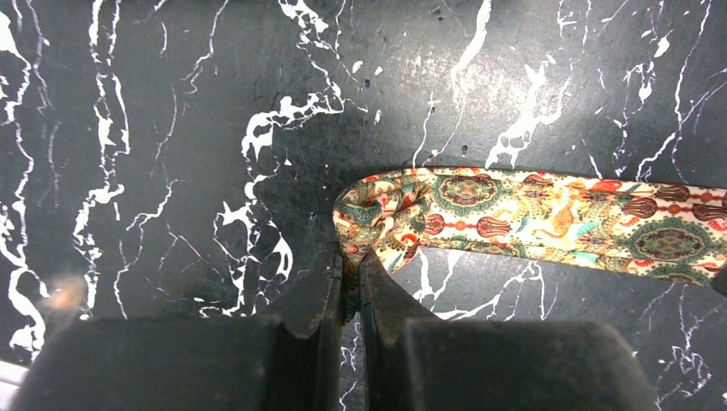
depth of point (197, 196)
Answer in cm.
22.0 centimetres.
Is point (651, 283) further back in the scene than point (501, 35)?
Yes.
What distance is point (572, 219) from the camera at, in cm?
19.7 centimetres.
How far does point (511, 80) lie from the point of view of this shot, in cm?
19.3 centimetres.
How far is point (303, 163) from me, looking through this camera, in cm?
21.1 centimetres.
